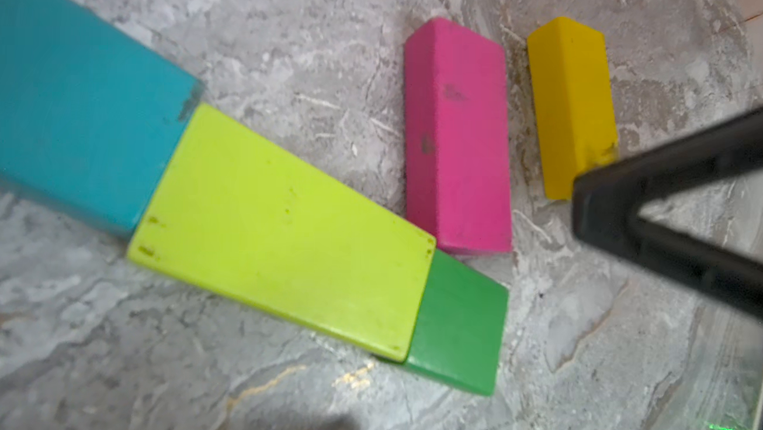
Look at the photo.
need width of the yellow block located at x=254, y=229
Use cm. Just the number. 2.8
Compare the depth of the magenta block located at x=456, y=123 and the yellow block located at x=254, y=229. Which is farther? magenta block
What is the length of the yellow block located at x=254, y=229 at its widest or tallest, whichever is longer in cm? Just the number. 5.8
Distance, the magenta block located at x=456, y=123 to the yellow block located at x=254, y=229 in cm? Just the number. 6.2
